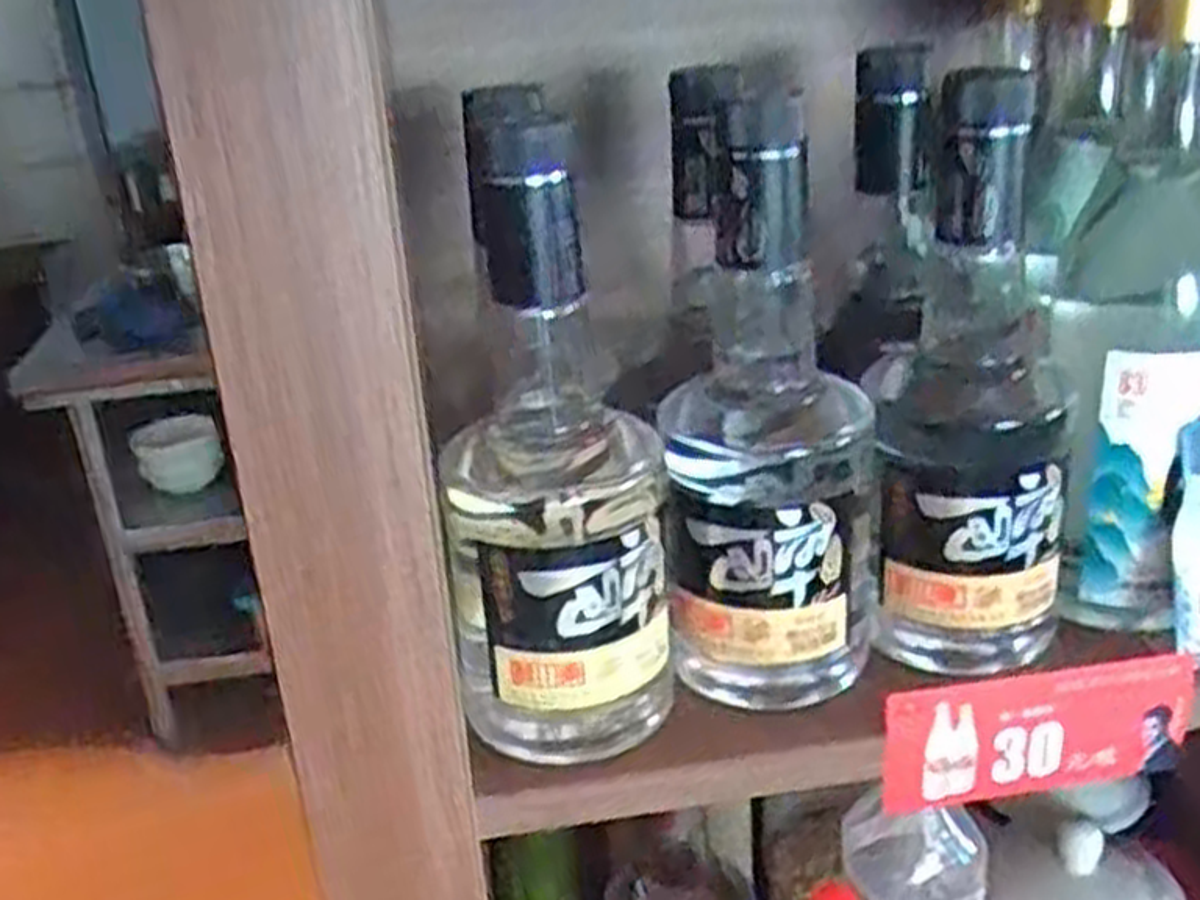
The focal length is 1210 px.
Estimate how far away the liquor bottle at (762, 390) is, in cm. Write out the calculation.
Opposite edges: (742, 90), (787, 712)
Real size: about 23.2 cm
Size in the image = sqrt((787 - 742)^2 + (712 - 90)^2) = 624 px
Depth = focal length * real size / size in the image = 1210 * 23.2 / 624 = 45.0 cm
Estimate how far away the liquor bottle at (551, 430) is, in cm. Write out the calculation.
Opposite edges: (533, 82), (564, 763)
Real size: about 24.1 cm
Size in the image = sqrt((564 - 533)^2 + (763 - 82)^2) = 682 px
Depth = focal length * real size / size in the image = 1210 * 24.1 / 682 = 42.8 cm
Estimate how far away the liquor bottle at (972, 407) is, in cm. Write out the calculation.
Opposite edges: (980, 65), (968, 676)
Real size: about 23.3 cm
Size in the image = sqrt((980 - 968)^2 + (676 - 65)^2) = 611 px
Depth = focal length * real size / size in the image = 1210 * 23.3 / 611 = 46.1 cm
